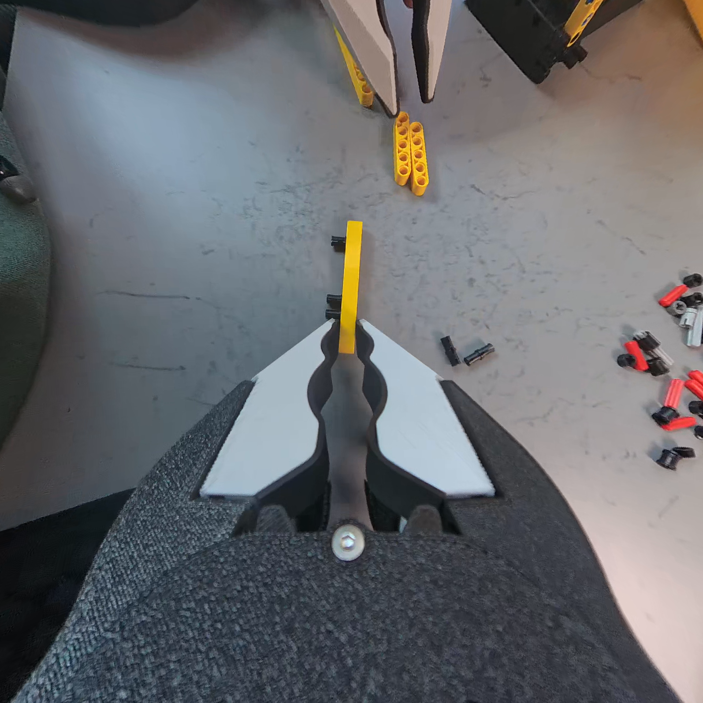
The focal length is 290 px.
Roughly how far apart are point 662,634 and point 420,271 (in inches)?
8.42

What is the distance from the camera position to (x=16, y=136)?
0.529ft

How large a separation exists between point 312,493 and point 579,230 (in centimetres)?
20.0

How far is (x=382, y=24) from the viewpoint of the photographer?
0.443 feet

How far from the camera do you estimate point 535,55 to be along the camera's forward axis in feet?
0.561

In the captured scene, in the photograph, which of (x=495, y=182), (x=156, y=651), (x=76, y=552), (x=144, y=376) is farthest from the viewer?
(x=495, y=182)

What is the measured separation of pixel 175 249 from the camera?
158mm

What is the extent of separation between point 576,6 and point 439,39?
0.079 m

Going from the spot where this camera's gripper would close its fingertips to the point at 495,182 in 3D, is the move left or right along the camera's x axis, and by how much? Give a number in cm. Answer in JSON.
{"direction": "right", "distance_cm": 8.3}

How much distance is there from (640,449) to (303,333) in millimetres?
187

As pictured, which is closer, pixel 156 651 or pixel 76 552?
pixel 156 651

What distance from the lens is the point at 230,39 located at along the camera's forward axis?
0.175 meters

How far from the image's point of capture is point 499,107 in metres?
0.178

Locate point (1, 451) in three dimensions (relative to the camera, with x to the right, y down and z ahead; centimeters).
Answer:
(-16.6, 4.7, 14.0)

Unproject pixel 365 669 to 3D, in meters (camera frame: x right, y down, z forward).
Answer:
(0.002, 0.042, 0.039)

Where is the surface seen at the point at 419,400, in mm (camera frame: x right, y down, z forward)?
(20, 15, 87)

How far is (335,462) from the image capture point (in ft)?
0.482

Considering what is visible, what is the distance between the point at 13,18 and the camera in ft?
0.573

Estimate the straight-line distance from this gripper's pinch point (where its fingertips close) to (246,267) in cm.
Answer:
6.4

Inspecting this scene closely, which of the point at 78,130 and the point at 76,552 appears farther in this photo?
the point at 78,130

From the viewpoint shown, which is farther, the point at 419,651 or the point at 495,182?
the point at 495,182

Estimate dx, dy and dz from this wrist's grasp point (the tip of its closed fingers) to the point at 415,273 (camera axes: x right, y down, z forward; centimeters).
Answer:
(3.5, -2.9, 0.9)

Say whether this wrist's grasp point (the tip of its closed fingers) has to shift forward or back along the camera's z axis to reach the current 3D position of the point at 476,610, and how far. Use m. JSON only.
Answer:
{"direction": "back", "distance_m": 0.109}

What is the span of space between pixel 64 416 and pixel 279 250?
0.134 metres

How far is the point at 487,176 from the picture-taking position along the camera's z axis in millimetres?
171

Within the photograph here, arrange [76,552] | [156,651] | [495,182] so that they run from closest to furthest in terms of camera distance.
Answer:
[156,651] → [76,552] → [495,182]

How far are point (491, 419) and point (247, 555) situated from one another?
0.066 meters
